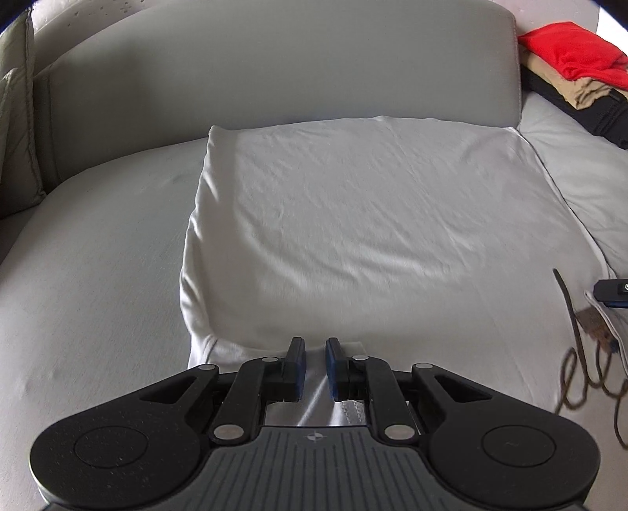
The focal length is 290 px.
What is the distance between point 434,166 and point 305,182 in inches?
5.33

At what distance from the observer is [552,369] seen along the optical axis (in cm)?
13.0

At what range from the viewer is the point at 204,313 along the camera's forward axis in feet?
0.555

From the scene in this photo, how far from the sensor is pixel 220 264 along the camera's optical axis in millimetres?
199

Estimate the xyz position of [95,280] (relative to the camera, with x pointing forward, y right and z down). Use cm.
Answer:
(19.4, -18.6, 0.2)

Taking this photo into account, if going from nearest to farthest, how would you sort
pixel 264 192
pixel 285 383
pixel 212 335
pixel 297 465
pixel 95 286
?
pixel 297 465, pixel 285 383, pixel 212 335, pixel 95 286, pixel 264 192

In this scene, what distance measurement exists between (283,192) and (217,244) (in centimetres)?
7.7

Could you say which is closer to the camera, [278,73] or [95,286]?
[95,286]

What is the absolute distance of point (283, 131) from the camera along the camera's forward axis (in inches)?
12.60

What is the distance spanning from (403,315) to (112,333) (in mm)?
193

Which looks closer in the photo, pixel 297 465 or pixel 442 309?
pixel 297 465

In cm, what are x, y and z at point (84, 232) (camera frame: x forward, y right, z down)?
(23.7, -25.0, -4.8)

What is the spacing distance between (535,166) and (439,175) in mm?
182

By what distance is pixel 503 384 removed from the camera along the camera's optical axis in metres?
0.131

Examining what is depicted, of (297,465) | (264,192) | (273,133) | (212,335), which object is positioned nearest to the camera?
(297,465)

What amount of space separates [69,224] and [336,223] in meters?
0.314

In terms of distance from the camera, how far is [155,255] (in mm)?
208

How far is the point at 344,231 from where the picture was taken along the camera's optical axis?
21.7cm

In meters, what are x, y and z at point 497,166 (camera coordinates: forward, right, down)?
(0.277, 0.207, -0.130)

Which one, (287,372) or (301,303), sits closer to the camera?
(287,372)

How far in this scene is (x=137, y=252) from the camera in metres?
0.211

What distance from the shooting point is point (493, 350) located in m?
0.146

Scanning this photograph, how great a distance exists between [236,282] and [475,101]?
42.9 centimetres
